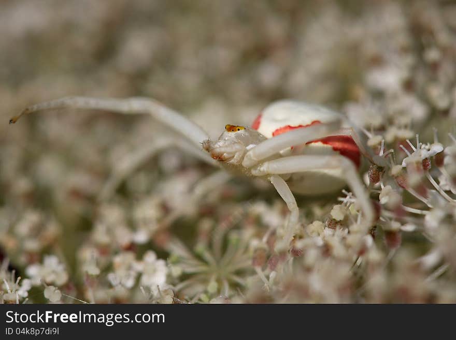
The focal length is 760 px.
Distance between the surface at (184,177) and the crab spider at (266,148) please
About 0.5 in apart.
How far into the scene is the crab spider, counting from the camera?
It's about 1.4 in away.
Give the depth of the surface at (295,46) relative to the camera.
Maybe 2.1 in.
